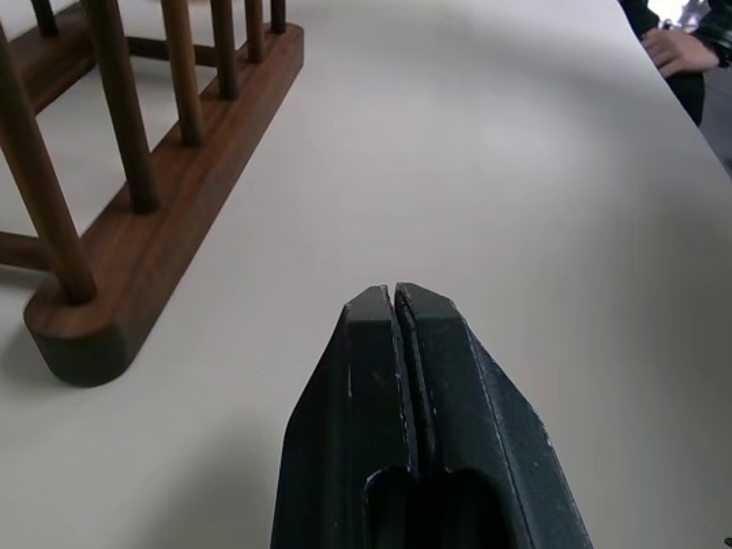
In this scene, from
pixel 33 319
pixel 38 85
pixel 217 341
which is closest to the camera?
pixel 33 319

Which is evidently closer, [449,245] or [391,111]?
[449,245]

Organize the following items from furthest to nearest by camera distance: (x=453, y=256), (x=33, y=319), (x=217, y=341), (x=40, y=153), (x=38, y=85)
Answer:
(x=38, y=85) → (x=453, y=256) → (x=217, y=341) → (x=33, y=319) → (x=40, y=153)

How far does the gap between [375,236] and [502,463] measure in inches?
5.09

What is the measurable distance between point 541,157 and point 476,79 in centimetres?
7.4

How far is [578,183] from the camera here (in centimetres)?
22.0

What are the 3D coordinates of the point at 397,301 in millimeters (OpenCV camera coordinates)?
(5, 4, 89)

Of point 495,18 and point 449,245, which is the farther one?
point 495,18

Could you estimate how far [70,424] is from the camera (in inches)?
4.91

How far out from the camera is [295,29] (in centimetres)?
26.6

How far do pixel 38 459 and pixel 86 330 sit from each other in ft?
0.100

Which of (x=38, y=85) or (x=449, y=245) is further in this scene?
(x=38, y=85)

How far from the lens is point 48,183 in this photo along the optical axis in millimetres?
105

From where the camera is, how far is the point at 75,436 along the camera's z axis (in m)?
0.123

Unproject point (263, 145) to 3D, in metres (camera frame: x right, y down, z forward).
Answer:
(-0.042, -0.053, 0.219)

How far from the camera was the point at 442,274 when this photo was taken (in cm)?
17.4

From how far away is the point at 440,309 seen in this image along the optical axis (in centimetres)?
8.3

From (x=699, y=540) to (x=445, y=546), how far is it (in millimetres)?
91

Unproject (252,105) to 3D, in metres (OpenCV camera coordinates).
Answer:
(-0.044, -0.067, 0.208)

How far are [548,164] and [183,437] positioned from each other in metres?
0.179

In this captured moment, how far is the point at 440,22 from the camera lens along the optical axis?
1.113 ft

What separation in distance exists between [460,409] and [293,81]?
23.1cm

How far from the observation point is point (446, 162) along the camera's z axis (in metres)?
0.221
